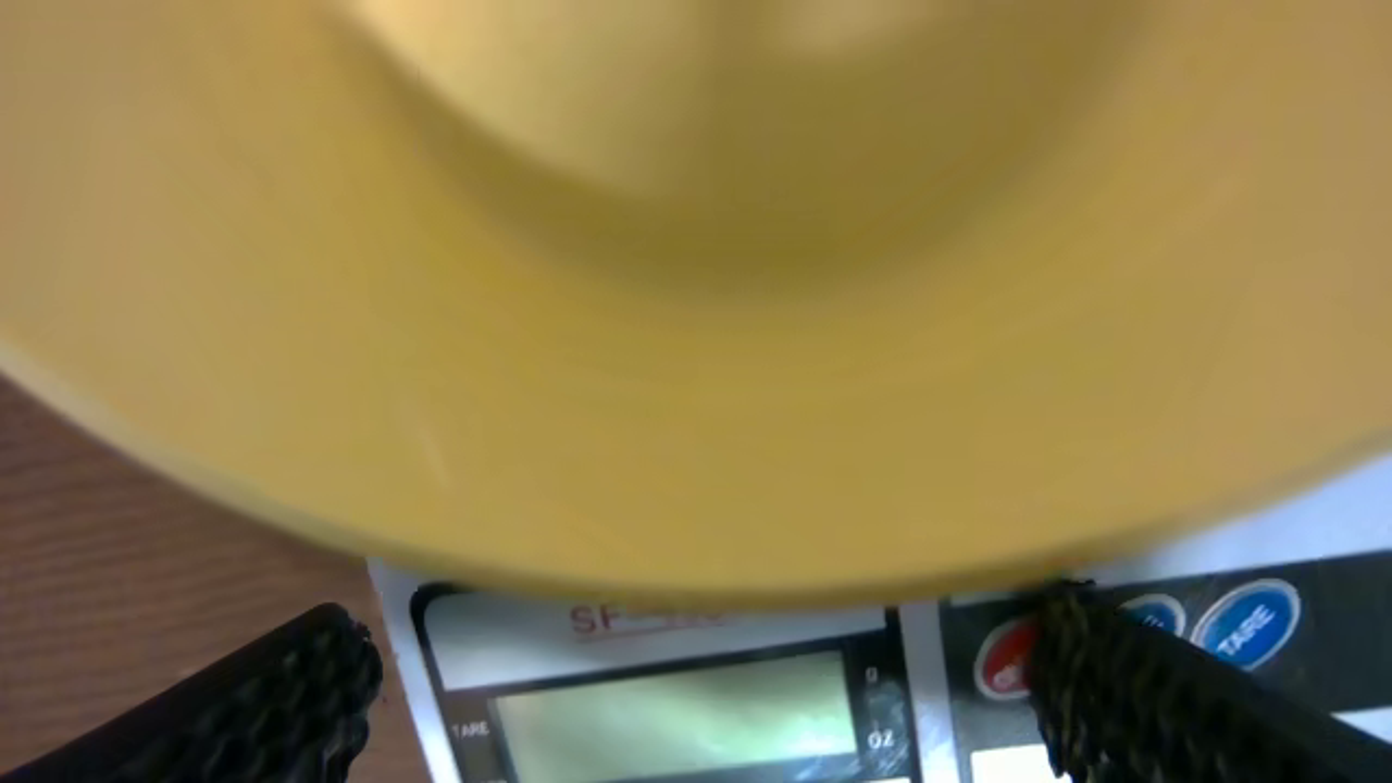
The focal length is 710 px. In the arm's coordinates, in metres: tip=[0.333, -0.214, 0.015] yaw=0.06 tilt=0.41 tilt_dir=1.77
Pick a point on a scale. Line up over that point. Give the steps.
Scale: pixel (677, 638)
Where the gripper would land: (698, 630)
Offset right in the picture: about -0.003 m
Offset up in the picture: about -0.001 m
Picture right, in the arm's axes = (cos(yaw), sin(yaw)) = (cos(0.06), sin(0.06)) = (0.998, 0.060)
Picture up, in the arm's axes = (-sin(yaw), cos(yaw)) = (-0.060, 0.998)
Move = offset right * picture right + offset up * picture up = -0.003 * (0.998, 0.060) + (-0.001) * (-0.060, 0.998) = (-0.003, -0.001) m
New position = tip + move = (0.333, -0.214) + (-0.003, -0.001) = (0.330, -0.215) m
Distance to move = sqrt((-0.003)^2 + (-0.001)^2) = 0.003 m
Already lined up (within 0.02 m)? 0.003 < 0.02, so yes
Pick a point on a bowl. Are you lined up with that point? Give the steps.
Bowl: pixel (697, 327)
Where the gripper would land: (698, 630)
Offset right in the picture: about 0.001 m
Offset up in the picture: about 0.041 m
Picture right, in the arm's axes = (cos(yaw), sin(yaw)) = (cos(0.06), sin(0.06)) = (0.998, 0.060)
Picture up, in the arm's axes = (-sin(yaw), cos(yaw)) = (-0.060, 0.998)
Move = offset right * picture right + offset up * picture up = 0.001 * (0.998, 0.060) + 0.041 * (-0.060, 0.998) = (-0.001, 0.041) m
New position = tip + move = (0.333, -0.214) + (-0.001, 0.041) = (0.332, -0.173) m
Distance to move = sqrt((-0.001)^2 + 0.041^2) = 0.041 m
Lined up (within 0.02 m)? 0.041 >= 0.02, so no
